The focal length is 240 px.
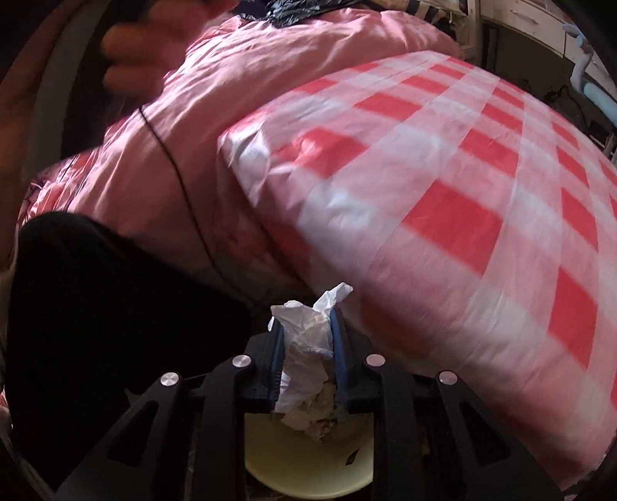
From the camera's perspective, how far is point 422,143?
0.534 feet

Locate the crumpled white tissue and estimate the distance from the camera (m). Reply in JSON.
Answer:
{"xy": [304, 346], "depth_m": 0.105}

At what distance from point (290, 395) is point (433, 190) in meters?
0.150

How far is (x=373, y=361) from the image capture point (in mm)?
75

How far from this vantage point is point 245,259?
28.5 centimetres

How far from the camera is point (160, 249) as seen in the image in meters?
0.250

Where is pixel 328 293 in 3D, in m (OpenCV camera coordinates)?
(0.011, 0.019, 0.130)

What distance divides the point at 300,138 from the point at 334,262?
11.0 cm

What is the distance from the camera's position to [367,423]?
1.214ft

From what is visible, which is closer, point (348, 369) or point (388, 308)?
point (348, 369)

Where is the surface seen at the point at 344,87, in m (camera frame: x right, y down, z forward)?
(0.044, -0.209, 0.232)

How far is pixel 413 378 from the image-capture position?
6.9cm

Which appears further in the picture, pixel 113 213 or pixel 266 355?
pixel 113 213

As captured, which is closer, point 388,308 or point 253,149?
point 388,308

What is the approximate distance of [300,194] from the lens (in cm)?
15.5

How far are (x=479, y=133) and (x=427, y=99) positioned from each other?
3.07 inches

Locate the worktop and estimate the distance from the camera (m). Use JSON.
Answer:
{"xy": [443, 200], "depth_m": 0.132}

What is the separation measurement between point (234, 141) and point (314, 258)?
135 millimetres

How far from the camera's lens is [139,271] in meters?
0.225

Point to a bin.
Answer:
[308, 466]
